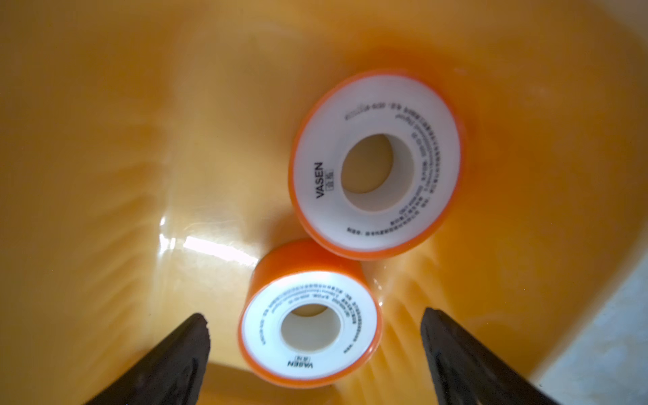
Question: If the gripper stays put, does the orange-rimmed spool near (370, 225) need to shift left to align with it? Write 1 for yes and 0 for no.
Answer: 1

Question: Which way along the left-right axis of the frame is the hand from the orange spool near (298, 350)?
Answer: right

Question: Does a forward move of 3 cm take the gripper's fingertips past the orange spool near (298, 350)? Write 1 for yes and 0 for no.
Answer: 1

